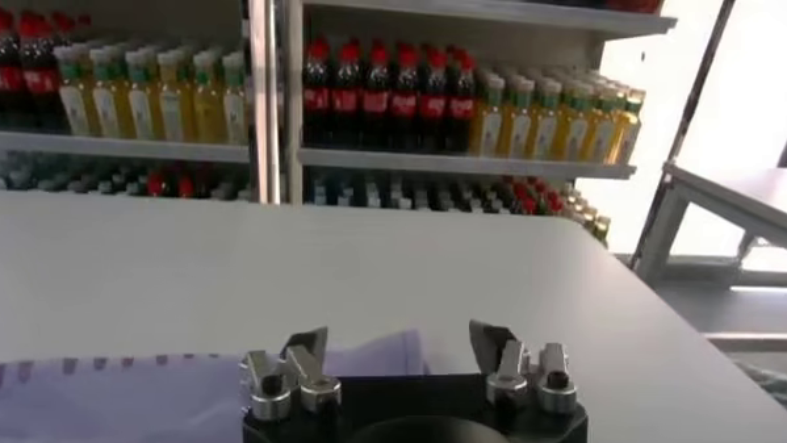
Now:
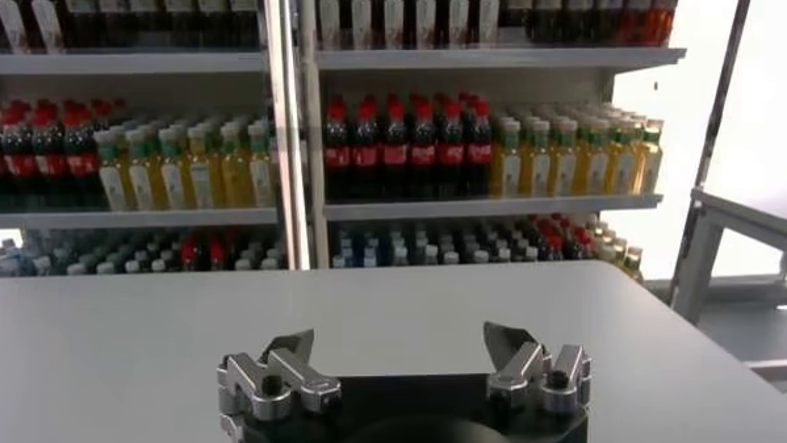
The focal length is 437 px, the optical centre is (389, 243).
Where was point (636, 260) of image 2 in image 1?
[604, 230]
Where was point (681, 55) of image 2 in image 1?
[671, 26]
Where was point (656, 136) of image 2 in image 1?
[637, 106]
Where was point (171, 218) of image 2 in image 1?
[138, 149]
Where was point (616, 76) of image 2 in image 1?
[606, 43]
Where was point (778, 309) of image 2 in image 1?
[731, 290]
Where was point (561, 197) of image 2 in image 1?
[538, 161]
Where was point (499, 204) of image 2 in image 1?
[476, 162]
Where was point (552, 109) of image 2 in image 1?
[539, 70]
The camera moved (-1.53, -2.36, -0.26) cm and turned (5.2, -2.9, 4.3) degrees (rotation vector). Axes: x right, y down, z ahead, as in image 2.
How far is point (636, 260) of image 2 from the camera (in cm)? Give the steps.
Same point in image 1: (604, 230)
Lens distortion: small
With the camera's turn undone = (604, 230) rotated by (-5.2, 2.9, -4.3) degrees = (632, 252)
Disparity in y = 252 − 260 = -8 px, too small to triangulate
Depth by eye ≈ 117.5 cm
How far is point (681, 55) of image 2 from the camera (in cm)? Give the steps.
Same point in image 1: (671, 26)
Lens distortion: small
With the camera's turn undone = (671, 26) rotated by (-5.2, 2.9, -4.3) degrees = (675, 46)
Disparity in y = 46 − 55 = -9 px, too small to triangulate
Depth by eye ≈ 104.3 cm
